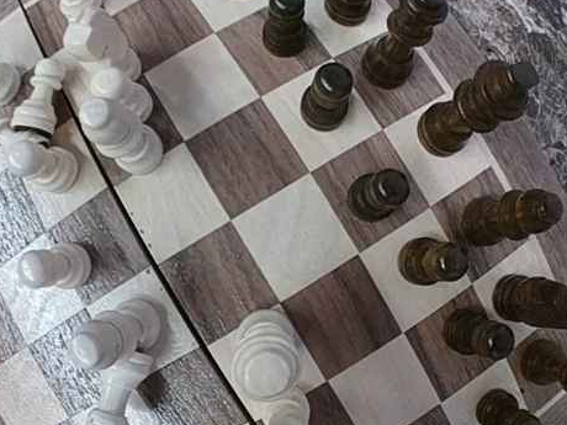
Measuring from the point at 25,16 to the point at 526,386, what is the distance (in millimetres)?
247

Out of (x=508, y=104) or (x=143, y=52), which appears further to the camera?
(x=143, y=52)

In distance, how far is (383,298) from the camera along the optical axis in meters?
0.134

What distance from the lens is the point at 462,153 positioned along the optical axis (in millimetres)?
141

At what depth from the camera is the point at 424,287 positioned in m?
0.135

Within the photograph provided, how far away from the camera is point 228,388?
0.424 ft

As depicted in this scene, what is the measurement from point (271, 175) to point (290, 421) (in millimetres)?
77

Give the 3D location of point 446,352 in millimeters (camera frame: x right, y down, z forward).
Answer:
(57, 47, 133)

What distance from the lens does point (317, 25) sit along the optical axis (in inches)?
5.64

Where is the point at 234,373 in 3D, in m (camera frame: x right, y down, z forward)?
(-0.010, 0.034, 0.085)

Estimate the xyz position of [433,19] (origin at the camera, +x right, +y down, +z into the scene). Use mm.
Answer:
(40, -51, 99)

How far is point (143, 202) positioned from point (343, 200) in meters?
0.065

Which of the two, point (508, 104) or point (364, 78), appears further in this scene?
point (364, 78)

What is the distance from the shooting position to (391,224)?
0.137 metres

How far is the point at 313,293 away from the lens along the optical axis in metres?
0.133

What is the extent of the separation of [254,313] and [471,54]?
12.5cm

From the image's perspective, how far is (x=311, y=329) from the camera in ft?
0.432

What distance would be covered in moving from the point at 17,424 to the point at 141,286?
78mm

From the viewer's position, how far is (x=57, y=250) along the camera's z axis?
0.388 ft

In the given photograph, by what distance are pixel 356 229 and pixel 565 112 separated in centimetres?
13.1

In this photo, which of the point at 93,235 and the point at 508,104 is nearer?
the point at 508,104
